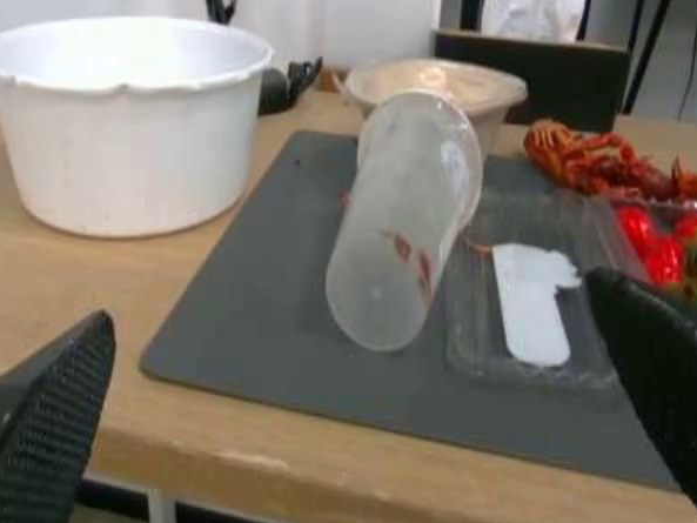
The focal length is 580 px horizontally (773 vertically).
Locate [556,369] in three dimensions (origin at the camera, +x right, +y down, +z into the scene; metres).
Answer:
(0.109, 0.043, 0.315)

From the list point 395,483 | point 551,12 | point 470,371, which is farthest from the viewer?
point 551,12

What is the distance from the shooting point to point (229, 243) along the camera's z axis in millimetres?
418

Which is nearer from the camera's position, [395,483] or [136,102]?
[395,483]

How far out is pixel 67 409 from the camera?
0.092m

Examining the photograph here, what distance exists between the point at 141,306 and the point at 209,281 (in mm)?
47

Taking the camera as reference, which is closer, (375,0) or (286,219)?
(286,219)

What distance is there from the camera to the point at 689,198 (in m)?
0.502

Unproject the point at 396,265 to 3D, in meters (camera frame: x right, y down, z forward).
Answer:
(0.025, 0.001, 0.307)

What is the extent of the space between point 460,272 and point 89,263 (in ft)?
0.832

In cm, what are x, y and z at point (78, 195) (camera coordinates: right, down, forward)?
(-19.0, -3.5, 39.1)

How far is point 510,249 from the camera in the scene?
433 millimetres

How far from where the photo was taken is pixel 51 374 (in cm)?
8.7

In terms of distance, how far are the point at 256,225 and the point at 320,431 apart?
200mm

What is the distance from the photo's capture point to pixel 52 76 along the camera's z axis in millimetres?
492

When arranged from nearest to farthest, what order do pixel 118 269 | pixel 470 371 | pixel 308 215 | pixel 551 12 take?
pixel 470 371, pixel 118 269, pixel 308 215, pixel 551 12

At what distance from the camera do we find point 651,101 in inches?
107.18

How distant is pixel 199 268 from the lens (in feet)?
1.266

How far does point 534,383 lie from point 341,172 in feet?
0.946

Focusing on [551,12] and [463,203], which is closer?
[463,203]

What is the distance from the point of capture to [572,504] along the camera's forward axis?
25.5 centimetres

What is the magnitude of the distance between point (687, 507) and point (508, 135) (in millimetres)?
486

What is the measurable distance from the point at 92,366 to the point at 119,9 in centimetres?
89.9
